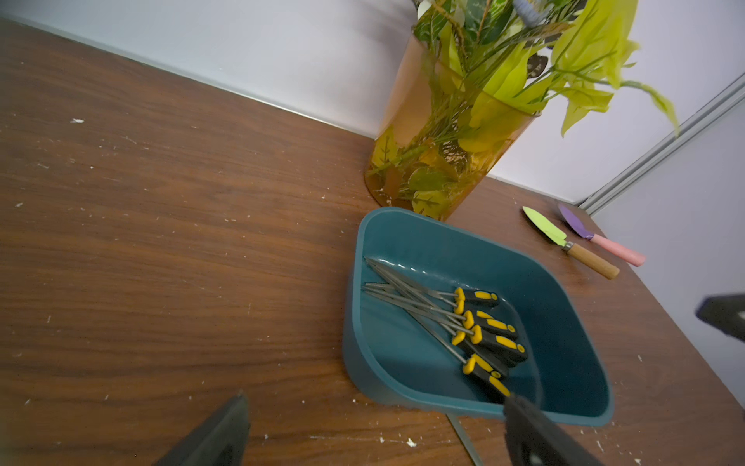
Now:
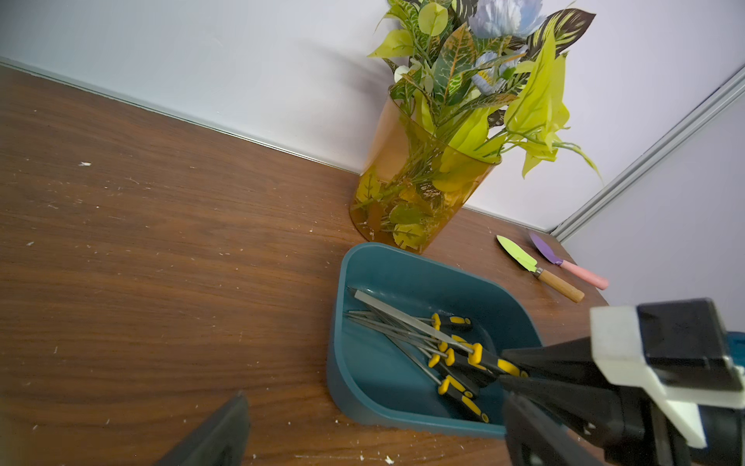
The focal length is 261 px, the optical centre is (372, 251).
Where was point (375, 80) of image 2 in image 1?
[393, 26]
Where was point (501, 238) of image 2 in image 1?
[527, 209]
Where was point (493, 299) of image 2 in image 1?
[523, 274]
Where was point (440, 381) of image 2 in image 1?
[465, 360]
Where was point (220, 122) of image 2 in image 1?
[223, 80]
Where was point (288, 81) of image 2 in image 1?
[296, 29]
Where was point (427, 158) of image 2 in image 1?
[452, 114]
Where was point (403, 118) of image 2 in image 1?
[426, 66]
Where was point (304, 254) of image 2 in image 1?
[316, 222]
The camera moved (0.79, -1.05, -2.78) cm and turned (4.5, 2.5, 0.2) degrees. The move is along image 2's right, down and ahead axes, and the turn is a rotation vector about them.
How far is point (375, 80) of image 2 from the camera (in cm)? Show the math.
Same point in image 1: (393, 26)
Lens distortion: small, but non-square pixels can throw off triangulation
Estimated depth ≈ 42.1 cm
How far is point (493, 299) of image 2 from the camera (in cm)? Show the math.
Same point in image 1: (523, 274)
Lens distortion: small
Without the rotation = (523, 274) rotated by (-4.5, -2.5, -0.2) degrees = (510, 294)
Parallax in x = 510 - 493 = 17 px
Pixels from centre = 510 - 372 = 138 px
Depth = (focal length * move right - pixels from centre * move ahead) / parallax = (261 * 0.79 - 138 * (-2.78)) / 17 = (206.19 - (-383.64)) / 17 = 589.83 / 17 = 34.7 cm
